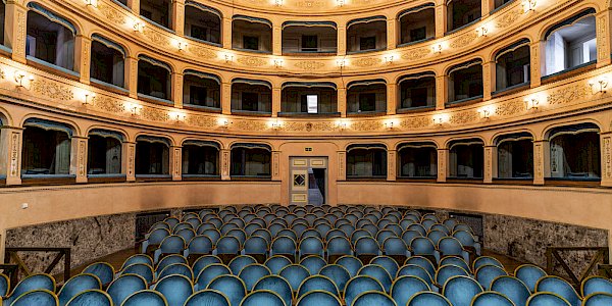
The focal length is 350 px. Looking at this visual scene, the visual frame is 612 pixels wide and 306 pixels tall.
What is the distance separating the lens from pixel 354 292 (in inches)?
230

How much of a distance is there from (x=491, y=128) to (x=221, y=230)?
11028mm

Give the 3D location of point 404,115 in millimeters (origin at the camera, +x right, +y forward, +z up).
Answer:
(5042, 17922, 1907)

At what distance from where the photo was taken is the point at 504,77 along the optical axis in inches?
586

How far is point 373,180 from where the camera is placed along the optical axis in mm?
18594

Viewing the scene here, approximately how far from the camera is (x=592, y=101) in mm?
9695

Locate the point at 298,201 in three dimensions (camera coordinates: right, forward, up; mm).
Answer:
(-427, 19547, -2707)

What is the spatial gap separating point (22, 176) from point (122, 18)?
718cm

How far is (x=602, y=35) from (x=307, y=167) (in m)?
13.3

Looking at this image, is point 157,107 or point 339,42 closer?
point 157,107

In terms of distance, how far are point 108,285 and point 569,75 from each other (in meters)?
13.1

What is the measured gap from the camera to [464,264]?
7172 mm

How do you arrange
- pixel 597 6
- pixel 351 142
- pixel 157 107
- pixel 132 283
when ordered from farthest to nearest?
pixel 351 142 > pixel 157 107 > pixel 597 6 > pixel 132 283

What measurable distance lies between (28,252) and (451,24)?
18609 millimetres

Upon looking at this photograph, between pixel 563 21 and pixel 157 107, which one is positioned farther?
pixel 157 107

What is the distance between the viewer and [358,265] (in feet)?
23.9

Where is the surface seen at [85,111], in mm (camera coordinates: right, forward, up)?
(-7318, 11594, 1369)

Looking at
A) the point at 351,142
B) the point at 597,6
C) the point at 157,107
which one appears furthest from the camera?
the point at 351,142

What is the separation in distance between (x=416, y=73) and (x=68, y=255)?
1604cm

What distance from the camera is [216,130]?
1789cm

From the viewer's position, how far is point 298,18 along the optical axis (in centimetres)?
1938

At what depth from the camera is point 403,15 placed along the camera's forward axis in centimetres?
1889
